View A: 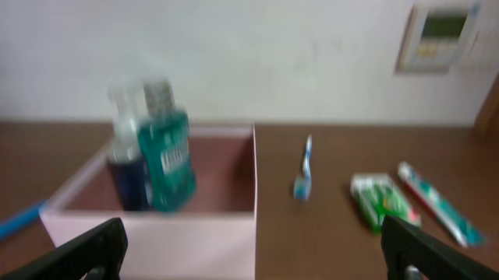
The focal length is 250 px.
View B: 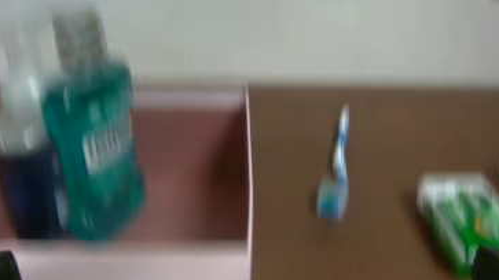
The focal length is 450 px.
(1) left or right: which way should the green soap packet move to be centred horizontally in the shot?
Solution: left
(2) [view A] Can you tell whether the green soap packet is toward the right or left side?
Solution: right
